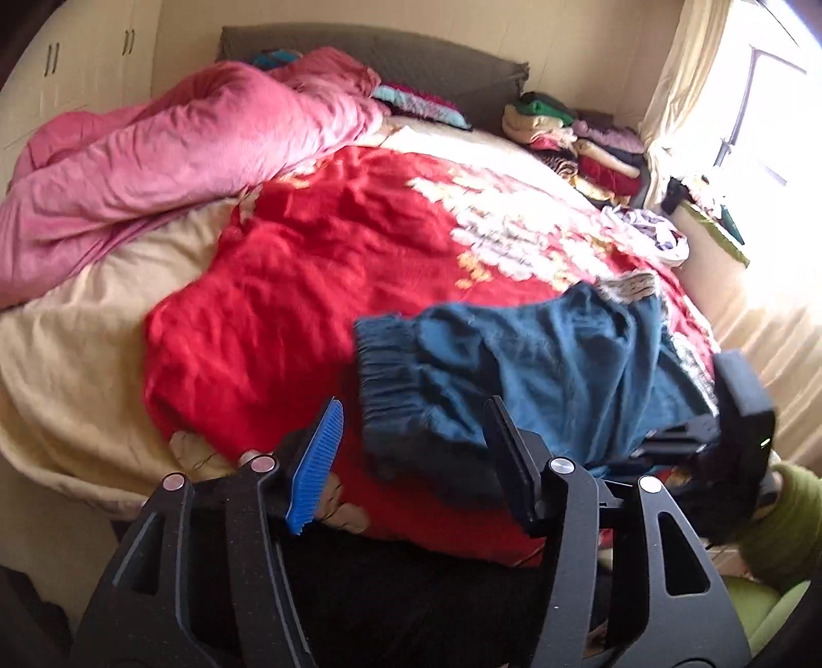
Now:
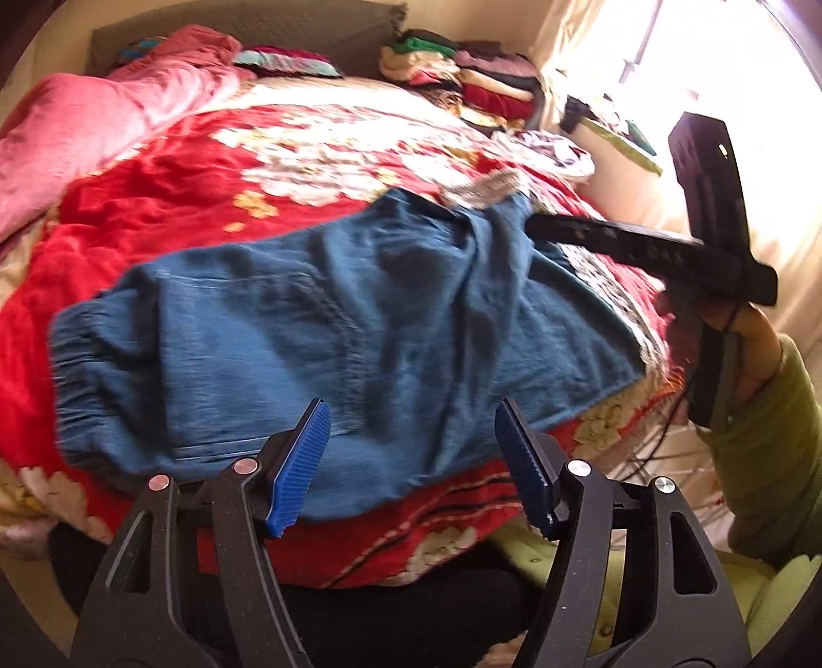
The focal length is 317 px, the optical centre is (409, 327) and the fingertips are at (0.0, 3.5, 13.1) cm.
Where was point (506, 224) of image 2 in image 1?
[646, 323]
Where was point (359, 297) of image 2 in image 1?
[572, 365]
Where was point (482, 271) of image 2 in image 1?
[633, 358]
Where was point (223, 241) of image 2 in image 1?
[463, 296]
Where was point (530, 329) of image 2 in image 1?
[655, 402]
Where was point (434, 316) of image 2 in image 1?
[612, 386]
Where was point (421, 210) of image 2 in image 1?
[596, 303]
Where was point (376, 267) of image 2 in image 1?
[576, 344]
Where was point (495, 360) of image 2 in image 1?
[637, 419]
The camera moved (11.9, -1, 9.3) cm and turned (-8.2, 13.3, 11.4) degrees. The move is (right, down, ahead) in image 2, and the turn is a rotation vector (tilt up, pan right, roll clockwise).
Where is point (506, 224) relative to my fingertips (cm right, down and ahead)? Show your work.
Same point in image 1: (646, 323)
Lens distortion: too large to triangulate
Estimated depth: about 27.8 cm
Right of the camera: about 9.1 cm
Down from the camera: about -9.7 cm
From the fingertips = (right, down, depth) - fingertips = (9.1, -9.7, 27.8) - (0.0, 3.5, 13.1) = (9.1, -13.2, 14.7) cm
Would the fingertips close on that exact spot? no
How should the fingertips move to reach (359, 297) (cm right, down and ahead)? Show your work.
Same point in image 1: (572, 365)
Lens distortion: too large to triangulate
Estimated depth: about 20.5 cm
Right of the camera = (x - centre x) * depth / focal length = (359 - 409) * 20.5 / 317 = -3.2 cm
Down from the camera = (y - centre y) * depth / focal length = (297 - 327) * 20.5 / 317 = -1.9 cm
From the fingertips = (right, down, depth) - fingertips = (-3.2, -1.9, 20.5) - (0.0, 3.5, 13.1) = (-3.2, -5.4, 7.4) cm
Would the fingertips close on that exact spot? no
